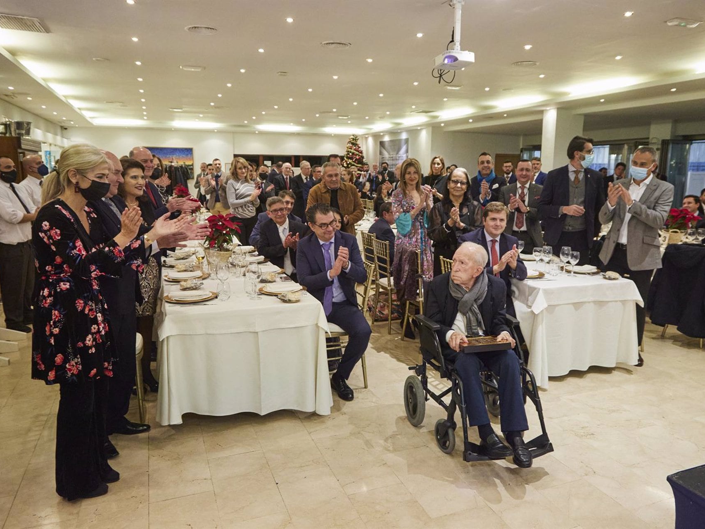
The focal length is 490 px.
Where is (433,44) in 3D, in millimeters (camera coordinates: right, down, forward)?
(1300, -3519, 7805)

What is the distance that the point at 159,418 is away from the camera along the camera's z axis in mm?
3147

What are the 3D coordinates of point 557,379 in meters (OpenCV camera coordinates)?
(1.72, 0.96, 4.04)

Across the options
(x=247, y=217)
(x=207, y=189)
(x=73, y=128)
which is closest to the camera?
(x=247, y=217)

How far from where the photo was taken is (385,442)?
3102 millimetres

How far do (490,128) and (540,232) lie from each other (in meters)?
14.0

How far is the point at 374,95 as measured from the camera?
13300 millimetres

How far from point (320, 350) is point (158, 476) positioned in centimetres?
118

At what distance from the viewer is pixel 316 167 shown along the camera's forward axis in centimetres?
813

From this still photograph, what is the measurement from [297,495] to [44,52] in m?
9.20

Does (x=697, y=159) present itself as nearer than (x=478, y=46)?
No

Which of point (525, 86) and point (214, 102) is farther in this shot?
point (214, 102)

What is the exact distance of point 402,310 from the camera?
5.26 meters

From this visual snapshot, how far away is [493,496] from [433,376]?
159 centimetres

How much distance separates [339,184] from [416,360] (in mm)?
2417

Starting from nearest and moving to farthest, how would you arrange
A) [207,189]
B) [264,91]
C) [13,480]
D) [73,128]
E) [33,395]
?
[13,480], [33,395], [207,189], [264,91], [73,128]

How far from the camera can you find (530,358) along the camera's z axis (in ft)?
12.3

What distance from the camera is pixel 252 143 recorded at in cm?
2416

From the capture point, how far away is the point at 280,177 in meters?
8.91

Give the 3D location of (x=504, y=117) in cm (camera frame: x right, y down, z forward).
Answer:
(491, -474, 1560)

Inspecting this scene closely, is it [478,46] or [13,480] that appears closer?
[13,480]

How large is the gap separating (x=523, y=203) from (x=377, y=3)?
9.74ft

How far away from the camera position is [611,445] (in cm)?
305
